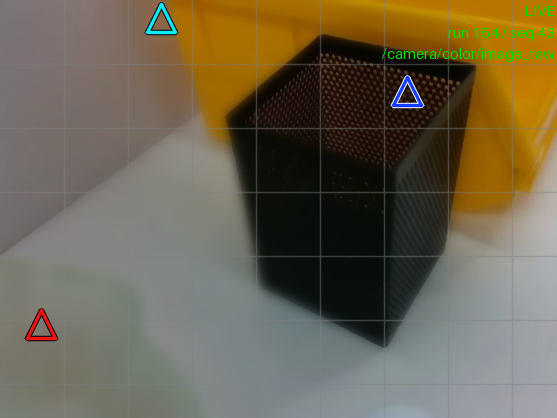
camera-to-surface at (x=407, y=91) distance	10 in
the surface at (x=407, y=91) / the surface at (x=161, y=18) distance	7 in
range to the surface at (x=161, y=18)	14 in
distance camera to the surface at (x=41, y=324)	11 in
